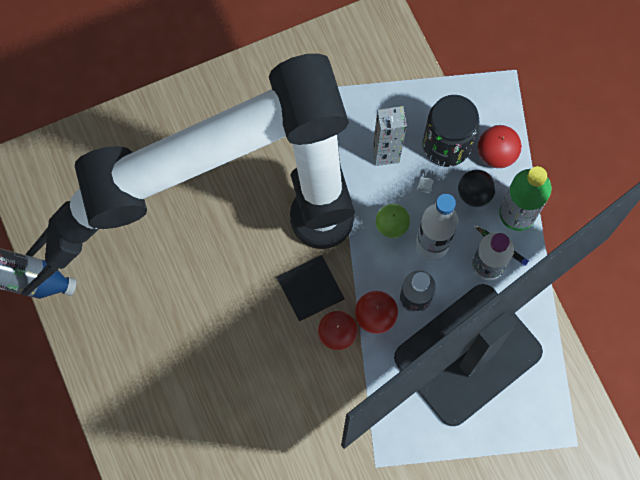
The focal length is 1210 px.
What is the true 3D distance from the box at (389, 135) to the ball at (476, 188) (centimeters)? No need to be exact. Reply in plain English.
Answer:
The distance separating the box at (389, 135) and the ball at (476, 188) is roughly 19 cm.
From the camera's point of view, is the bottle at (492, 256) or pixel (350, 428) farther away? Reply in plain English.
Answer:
Of pixel (350, 428) and the bottle at (492, 256), the one with the larger depth is the bottle at (492, 256).
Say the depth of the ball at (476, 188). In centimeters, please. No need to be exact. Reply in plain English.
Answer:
The camera sees the ball at (476, 188) at a depth of 211 cm.
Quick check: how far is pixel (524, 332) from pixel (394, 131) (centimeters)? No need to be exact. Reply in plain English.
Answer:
A string stretched from pixel (524, 332) to pixel (394, 131) would measure 42 cm.
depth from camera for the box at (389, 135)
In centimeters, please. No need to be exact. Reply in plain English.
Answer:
The box at (389, 135) appears at a camera distance of 205 cm.
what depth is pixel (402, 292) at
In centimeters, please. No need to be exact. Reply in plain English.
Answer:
Pixel (402, 292) lies at roughly 207 cm from the camera.
